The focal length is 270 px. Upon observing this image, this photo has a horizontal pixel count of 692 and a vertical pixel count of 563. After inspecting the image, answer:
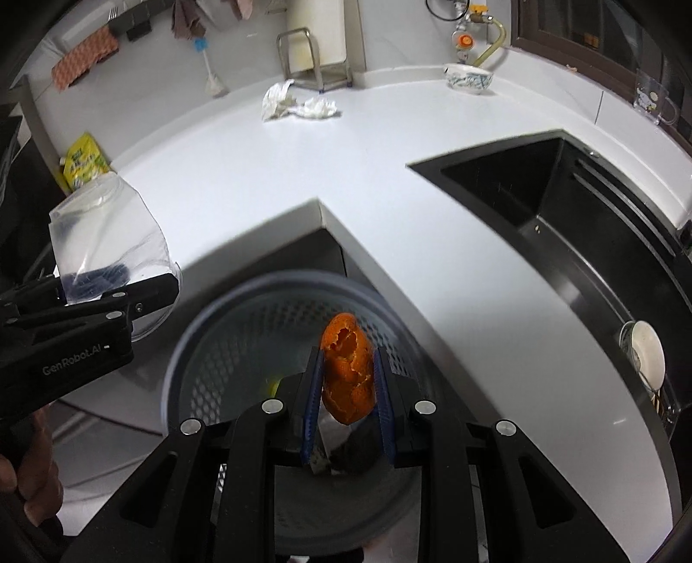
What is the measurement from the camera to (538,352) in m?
0.127

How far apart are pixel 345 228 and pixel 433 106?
1.107 feet

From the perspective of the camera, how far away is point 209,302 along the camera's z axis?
25.3 centimetres

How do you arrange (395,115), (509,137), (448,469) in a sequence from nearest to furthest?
1. (448,469)
2. (509,137)
3. (395,115)

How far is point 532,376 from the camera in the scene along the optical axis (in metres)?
0.121

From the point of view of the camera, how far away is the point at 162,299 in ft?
0.390

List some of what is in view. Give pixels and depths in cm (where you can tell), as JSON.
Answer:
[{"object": "round perforated trash basket", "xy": [208, 347], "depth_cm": 25.8}, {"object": "container", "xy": [108, 230]}]

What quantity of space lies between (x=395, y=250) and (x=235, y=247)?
136 mm

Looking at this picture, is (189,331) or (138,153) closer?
(189,331)

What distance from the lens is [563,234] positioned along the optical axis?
403 millimetres

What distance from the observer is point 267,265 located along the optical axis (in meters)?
0.262

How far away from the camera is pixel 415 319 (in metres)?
0.165

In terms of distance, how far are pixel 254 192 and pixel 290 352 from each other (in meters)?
0.229

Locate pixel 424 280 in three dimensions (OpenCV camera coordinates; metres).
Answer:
(0.048, -0.009, 0.164)

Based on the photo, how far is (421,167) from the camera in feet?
0.771

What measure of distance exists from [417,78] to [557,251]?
49.5cm

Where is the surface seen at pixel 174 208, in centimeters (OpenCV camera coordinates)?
(-20.6, -10.3, 25.7)

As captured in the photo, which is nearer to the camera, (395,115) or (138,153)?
(395,115)
